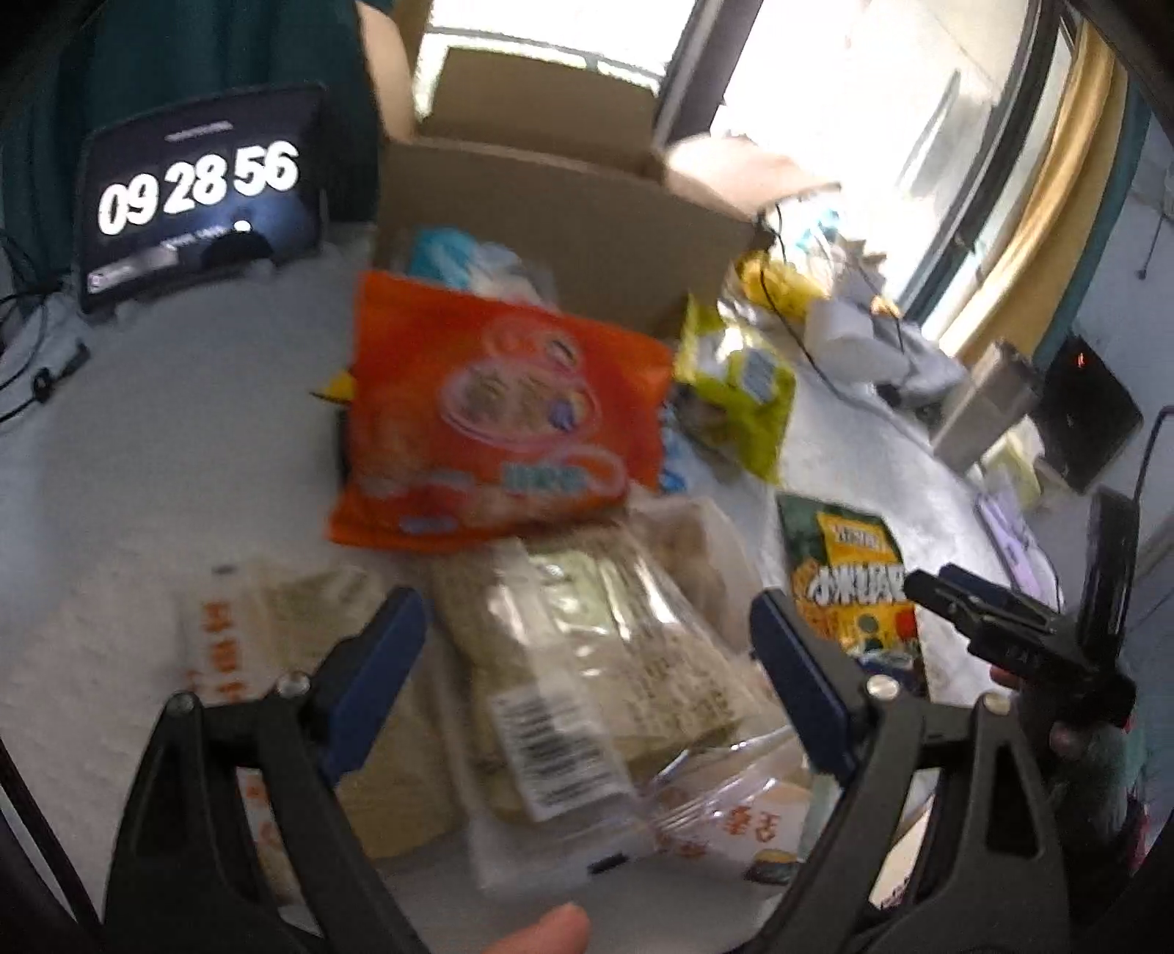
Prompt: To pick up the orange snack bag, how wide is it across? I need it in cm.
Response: Approx. 9.8 centimetres

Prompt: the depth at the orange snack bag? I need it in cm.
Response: Approx. 18.0 centimetres

